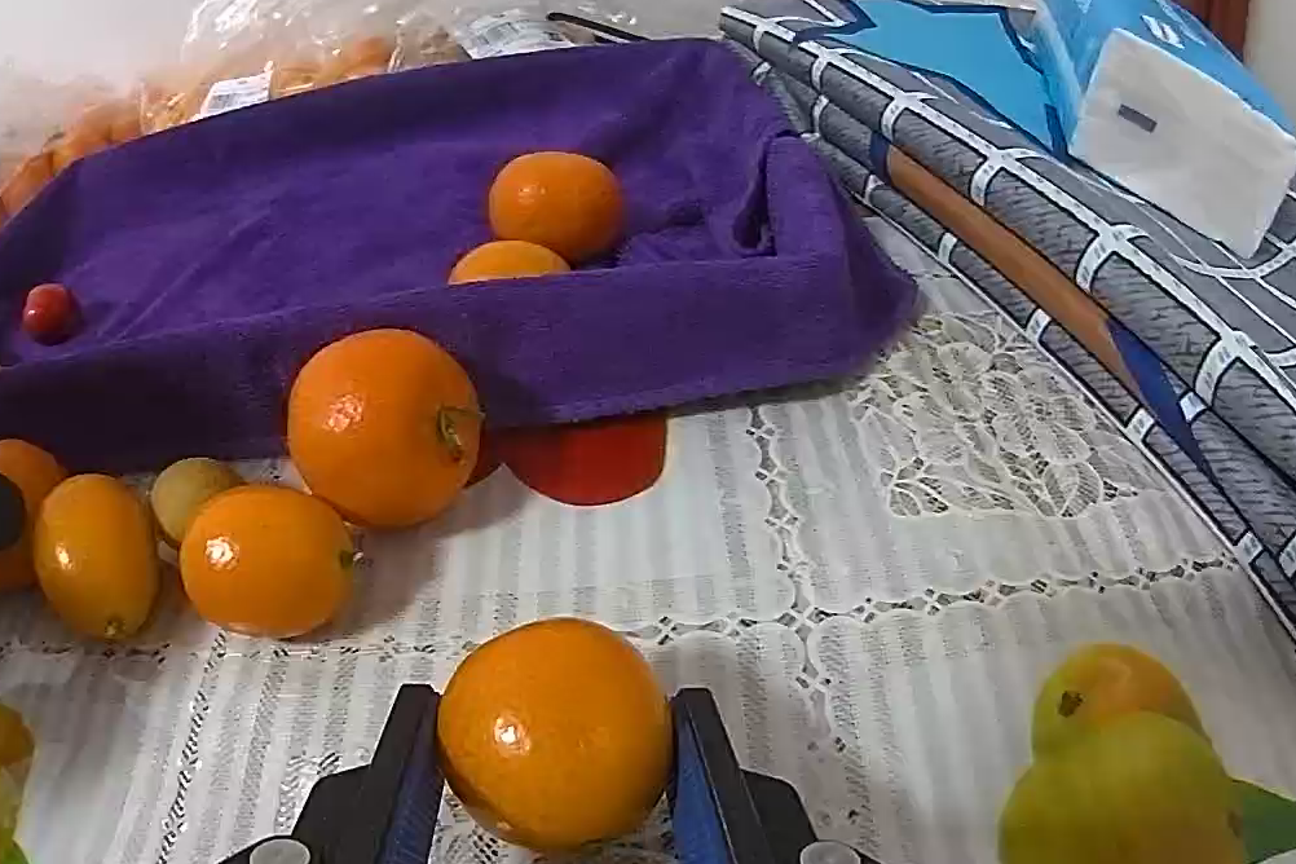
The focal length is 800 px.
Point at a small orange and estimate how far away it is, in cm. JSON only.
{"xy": [554, 735], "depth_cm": 9.9}
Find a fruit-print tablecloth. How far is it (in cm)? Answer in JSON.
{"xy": [864, 534], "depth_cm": 15.9}
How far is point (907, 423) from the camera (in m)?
0.18
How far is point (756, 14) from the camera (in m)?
0.27
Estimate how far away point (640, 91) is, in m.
0.29
